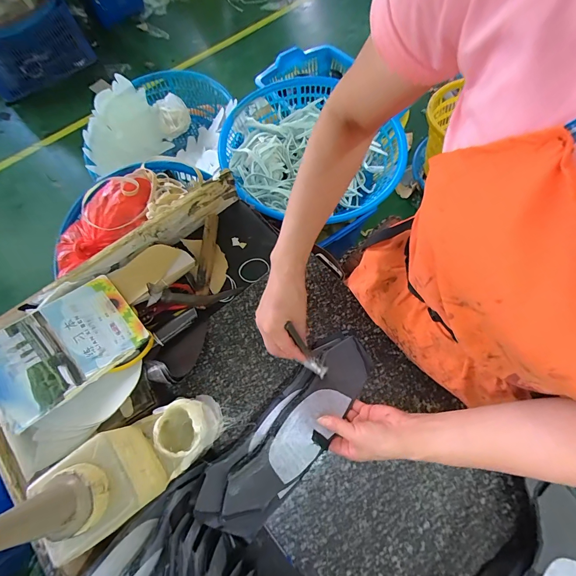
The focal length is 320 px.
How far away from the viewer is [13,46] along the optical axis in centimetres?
148.3

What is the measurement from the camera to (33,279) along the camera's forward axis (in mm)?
1434

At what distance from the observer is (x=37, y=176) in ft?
5.077

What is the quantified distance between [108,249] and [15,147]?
157.6cm

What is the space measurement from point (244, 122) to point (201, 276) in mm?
608

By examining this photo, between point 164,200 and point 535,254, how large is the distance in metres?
0.736

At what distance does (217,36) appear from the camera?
1776 millimetres

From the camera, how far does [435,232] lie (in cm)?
24.5

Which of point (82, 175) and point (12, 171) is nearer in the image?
point (12, 171)

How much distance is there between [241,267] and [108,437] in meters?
0.340

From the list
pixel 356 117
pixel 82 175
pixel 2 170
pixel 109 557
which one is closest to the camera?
pixel 356 117

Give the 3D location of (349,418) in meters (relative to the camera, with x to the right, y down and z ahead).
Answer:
(0.090, 0.189, 0.465)

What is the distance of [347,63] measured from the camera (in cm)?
126.5

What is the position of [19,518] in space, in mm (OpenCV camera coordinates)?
(-253, 217, 301)

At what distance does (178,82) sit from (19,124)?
112.0cm

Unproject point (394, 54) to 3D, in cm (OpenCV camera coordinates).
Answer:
(8.3, -18.3, 25.1)

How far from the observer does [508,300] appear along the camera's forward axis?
7.96 inches

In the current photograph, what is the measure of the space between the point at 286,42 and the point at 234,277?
1.827 meters

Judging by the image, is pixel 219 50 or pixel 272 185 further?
pixel 219 50

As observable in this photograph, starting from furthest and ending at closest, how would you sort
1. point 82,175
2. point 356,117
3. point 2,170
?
1. point 82,175
2. point 2,170
3. point 356,117

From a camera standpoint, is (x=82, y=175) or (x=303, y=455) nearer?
(x=303, y=455)

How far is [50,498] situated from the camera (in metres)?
0.328

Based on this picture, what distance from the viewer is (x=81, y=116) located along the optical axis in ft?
5.436
